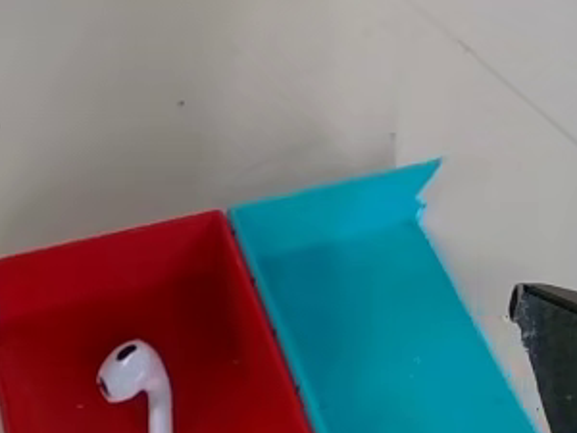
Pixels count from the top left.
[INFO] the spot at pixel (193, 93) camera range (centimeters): 30
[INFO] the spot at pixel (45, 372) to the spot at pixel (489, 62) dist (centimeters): 23
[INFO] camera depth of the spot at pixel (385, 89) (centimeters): 32
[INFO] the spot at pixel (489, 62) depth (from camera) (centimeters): 35
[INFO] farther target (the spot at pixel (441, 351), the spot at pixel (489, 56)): spot at pixel (489, 56)
